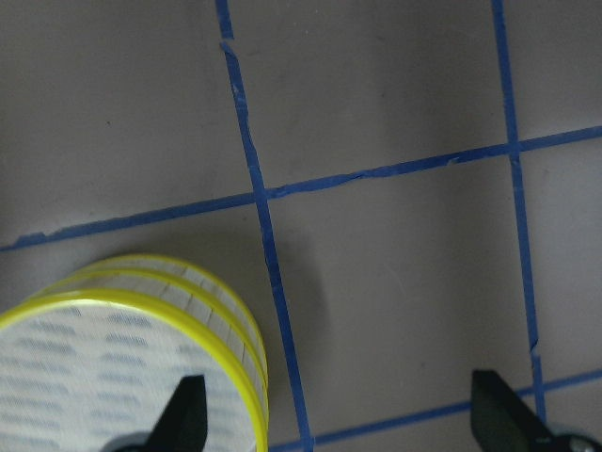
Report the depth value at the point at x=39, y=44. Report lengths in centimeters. ~35.7 centimeters
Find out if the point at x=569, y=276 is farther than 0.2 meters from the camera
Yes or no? yes
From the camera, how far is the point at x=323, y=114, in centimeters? ~38.4 centimeters
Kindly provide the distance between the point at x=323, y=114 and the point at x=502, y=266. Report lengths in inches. ~8.7 inches
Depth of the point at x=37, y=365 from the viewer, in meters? ~0.306 meters
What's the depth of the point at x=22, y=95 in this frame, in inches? ~14.2 inches
